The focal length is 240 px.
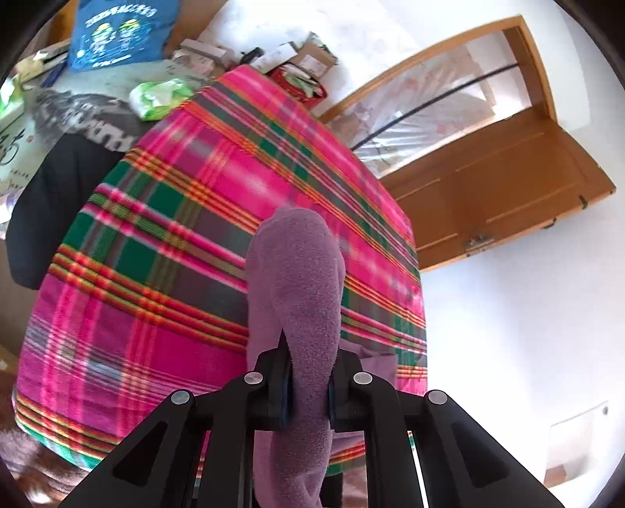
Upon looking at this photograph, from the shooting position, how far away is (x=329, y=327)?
0.097 metres

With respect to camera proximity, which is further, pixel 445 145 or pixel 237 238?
pixel 445 145

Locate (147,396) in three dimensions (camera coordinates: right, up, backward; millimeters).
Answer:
(-143, -110, -152)

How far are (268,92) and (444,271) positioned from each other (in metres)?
1.413

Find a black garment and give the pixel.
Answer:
(51, 195)

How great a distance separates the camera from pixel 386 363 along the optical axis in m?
0.368

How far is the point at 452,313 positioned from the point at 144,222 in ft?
4.901

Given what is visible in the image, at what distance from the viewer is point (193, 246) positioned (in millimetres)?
233

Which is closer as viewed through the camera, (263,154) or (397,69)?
(263,154)

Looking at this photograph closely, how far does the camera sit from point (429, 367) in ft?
4.034

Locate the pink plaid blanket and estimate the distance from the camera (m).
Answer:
(164,242), 0.209 m

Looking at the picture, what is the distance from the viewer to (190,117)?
10.46 inches

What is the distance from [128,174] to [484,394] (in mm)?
1581

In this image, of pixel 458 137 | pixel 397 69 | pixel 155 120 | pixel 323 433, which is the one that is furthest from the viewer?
pixel 458 137

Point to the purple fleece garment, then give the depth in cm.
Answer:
[300, 296], 10.1 cm

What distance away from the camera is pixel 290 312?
10.0 cm

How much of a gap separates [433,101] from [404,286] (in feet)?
5.103

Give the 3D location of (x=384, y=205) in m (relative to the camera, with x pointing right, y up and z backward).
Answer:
(0.222, 0.193, -0.695)

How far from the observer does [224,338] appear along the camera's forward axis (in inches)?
8.99

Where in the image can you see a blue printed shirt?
(116,31)

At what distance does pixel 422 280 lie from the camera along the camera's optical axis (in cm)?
149.4
